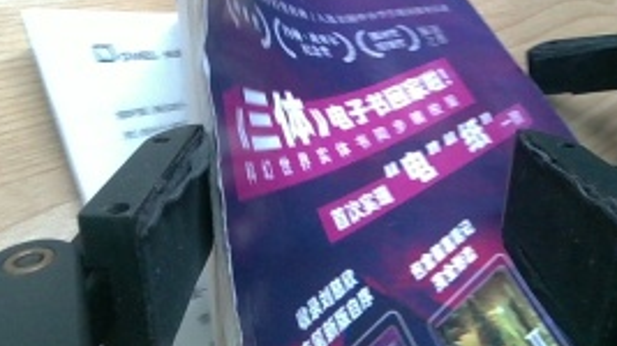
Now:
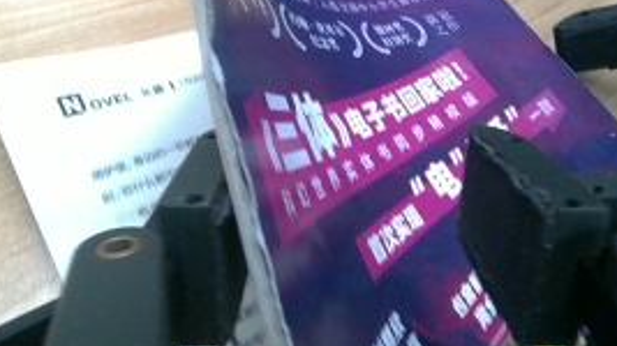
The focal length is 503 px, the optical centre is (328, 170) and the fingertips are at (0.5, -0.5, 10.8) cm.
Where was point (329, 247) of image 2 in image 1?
[288, 214]
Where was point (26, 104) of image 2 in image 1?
[65, 47]
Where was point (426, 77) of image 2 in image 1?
[414, 78]
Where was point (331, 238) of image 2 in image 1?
[292, 207]
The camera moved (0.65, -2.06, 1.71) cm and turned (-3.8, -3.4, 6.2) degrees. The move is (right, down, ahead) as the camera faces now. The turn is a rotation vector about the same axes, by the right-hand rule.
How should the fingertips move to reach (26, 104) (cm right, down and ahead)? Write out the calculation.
In image 1: (65, 47)
Lens distortion: small
Corrected for the turn = (65, 47) rotated by (3.8, 3.4, -6.2) degrees = (85, 43)
Parallax in y = 43 - 104 = -61 px
Pixels from centre = 43 - 170 = -127 px
Depth = (focal length × move down - pixels from centre × move ahead) / parallax = (503 × (-2.06) - (-127) × 1.71) / (-61) = (-1036.18 - (-217.17)) / (-61) = -819.01 / (-61) = 13.4 cm
Right of the camera = (x - centre x) × depth / focal length = (26 - 328) × 13.4 / 503 = -8.0 cm
Down from the camera = (y - centre y) × depth / focal length = (104 - 170) × 13.4 / 503 = -1.8 cm
Offset = (right, down, depth) - fingertips = (-8.0, -1.8, 13.4) - (0.5, -0.5, 10.8) = (-8.5, -1.3, 2.6) cm
Would closing now pinch that exact spot? no
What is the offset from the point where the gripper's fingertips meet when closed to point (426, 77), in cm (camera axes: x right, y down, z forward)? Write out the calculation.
In image 1: (414, 78)
Lens distortion: small
Corrected for the turn = (414, 78) rotated by (3.8, 3.4, -6.2) degrees = (434, 31)
Parallax in y = 31 - 77 = -46 px
Pixels from centre = 31 - 170 = -139 px
Depth = (focal length × move down - pixels from centre × move ahead) / parallax = (503 × (-2.06) - (-139) × 1.71) / (-46) = (-1036.18 - (-237.69)) / (-46) = -798.49 / (-46) = 17.4 cm
Right of the camera = (x - centre x) × depth / focal length = (426 - 328) × 17.4 / 503 = 3.4 cm
Down from the camera = (y - centre y) × depth / focal length = (77 - 170) × 17.4 / 503 = -3.2 cm
Offset = (right, down, depth) - fingertips = (3.4, -3.2, 17.4) - (0.5, -0.5, 10.8) = (2.9, -2.7, 6.6) cm
Would closing now pinch that exact spot? no
